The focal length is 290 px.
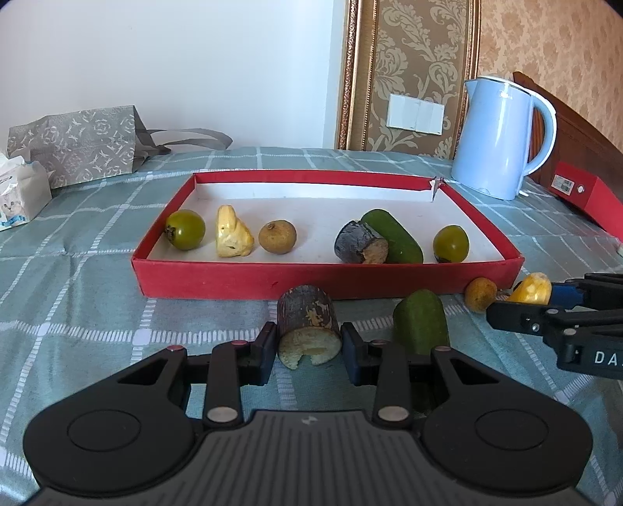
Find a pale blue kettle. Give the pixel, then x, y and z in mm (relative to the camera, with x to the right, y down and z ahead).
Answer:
(503, 136), at (363, -230, 418)

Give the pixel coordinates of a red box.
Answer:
(584,194)

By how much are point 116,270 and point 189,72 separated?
0.61 meters

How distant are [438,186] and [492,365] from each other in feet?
0.86

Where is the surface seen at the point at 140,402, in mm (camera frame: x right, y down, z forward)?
(-42, 36, 58)

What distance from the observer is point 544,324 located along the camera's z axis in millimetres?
121

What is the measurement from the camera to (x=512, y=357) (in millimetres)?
162

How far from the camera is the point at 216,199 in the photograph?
1.078 ft

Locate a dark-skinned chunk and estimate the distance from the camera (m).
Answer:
[359,244], 0.210 m

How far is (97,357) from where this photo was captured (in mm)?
139

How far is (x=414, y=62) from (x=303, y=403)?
777 mm

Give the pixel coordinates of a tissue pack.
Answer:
(19, 190)

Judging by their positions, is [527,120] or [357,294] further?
[527,120]

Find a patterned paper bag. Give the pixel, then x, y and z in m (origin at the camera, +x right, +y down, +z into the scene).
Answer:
(78, 144), at (-0.387, -0.194, 0.346)

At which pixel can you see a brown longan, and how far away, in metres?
(278, 236), 0.226 metres

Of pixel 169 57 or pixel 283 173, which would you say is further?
pixel 169 57

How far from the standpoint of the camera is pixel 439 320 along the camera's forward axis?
0.506ft

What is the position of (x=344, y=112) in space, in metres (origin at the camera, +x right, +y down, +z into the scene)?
(0.085, -0.347, 0.622)

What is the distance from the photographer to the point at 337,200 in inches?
13.57

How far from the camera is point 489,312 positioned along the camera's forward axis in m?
0.16

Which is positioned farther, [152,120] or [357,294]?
[152,120]

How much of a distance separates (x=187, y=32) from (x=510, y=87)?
72.6 centimetres

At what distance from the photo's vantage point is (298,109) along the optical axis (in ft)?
2.26
